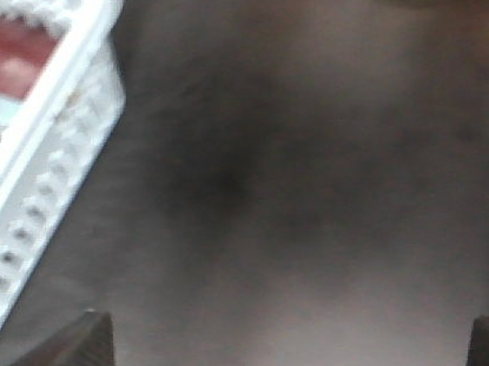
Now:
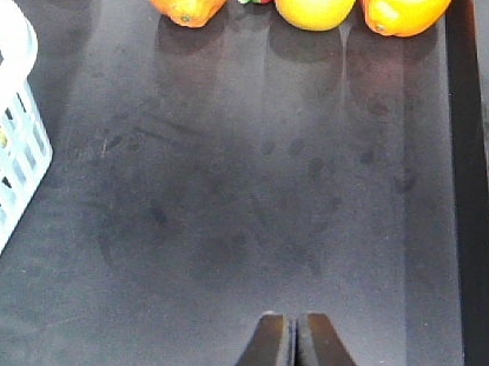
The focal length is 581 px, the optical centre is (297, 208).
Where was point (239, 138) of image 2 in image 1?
[324, 97]
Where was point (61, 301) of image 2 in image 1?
[124, 268]
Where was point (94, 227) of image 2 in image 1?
[161, 189]
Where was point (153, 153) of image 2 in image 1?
[228, 108]
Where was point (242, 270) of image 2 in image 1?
[314, 252]
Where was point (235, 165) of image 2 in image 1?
[316, 130]
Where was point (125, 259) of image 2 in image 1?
[191, 228]
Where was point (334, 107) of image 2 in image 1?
[435, 67]
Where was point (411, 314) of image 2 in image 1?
out of view
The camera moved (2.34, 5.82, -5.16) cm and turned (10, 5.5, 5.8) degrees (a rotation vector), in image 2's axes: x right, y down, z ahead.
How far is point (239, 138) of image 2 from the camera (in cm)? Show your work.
In image 1: (324, 97)
Lens distortion: small
Corrected for the turn = (324, 97) rotated by (-10, -5.5, -5.8) degrees = (262, 200)
Disparity in y = 200 - 138 = 62 px
Pixels from centre = 200 - 208 = -8 px
Depth = (focal length * move down - pixels from centre * move ahead) / disparity = (581 * 5.82 - (-8) * (-5.16)) / 62 = (3381.42 - 41.28) / 62 = 3340.14 / 62 = 53.9 cm
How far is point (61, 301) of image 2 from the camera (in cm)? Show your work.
In image 1: (124, 268)
Lens distortion: small
Corrected for the turn = (124, 268) rotated by (-10, -5.5, -5.8) degrees = (66, 399)
Disparity in y = 399 - 301 = 98 px
Pixels from centre = 399 - 208 = 191 px
Depth = (focal length * move down - pixels from centre * move ahead) / disparity = (581 * 5.82 - 191 * (-5.16)) / 98 = (3381.42 - (-985.56)) / 98 = 4366.98 / 98 = 44.6 cm
